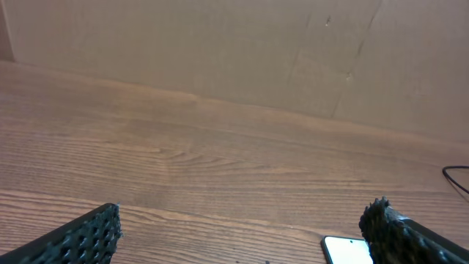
Relative move from jaws to the phone? -> Right by 13.5 centimetres, down by 18.2 centimetres, forward by 12.3 centimetres.
